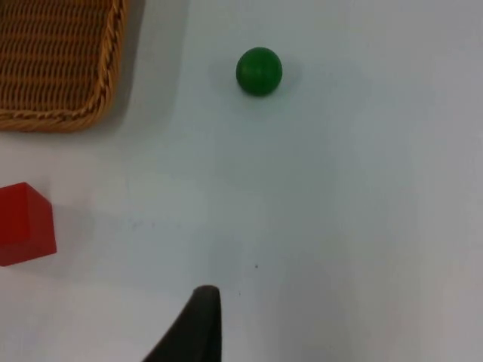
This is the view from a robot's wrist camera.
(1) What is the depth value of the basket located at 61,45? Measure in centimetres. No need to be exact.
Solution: Roughly 47 centimetres from the viewpoint.
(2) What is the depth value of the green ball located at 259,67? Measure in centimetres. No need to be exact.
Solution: Roughly 42 centimetres from the viewpoint.
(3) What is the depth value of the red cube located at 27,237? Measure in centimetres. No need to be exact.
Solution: Roughly 35 centimetres from the viewpoint.
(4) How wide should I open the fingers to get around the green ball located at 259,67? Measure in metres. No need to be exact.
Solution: The green ball located at 259,67: about 0.04 metres.
